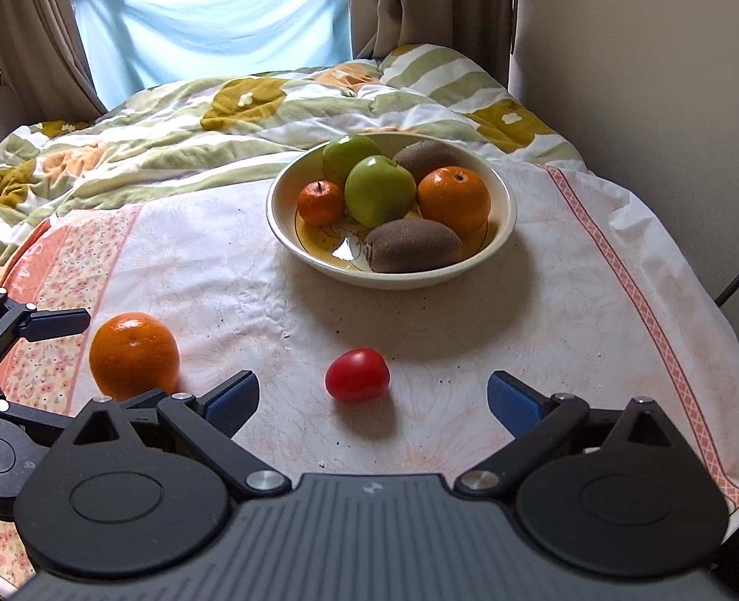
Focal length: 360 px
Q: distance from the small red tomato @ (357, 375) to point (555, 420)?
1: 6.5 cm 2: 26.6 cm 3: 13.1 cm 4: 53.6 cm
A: 3
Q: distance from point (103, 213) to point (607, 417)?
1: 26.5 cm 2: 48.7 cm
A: 2
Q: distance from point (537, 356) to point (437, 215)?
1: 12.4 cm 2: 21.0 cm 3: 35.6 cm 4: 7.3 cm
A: 1
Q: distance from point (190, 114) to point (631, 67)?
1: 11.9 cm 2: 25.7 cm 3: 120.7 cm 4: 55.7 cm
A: 3
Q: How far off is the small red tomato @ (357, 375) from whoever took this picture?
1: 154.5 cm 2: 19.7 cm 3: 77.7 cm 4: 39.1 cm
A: 2
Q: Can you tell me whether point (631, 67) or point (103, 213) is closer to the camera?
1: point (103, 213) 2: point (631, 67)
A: 1
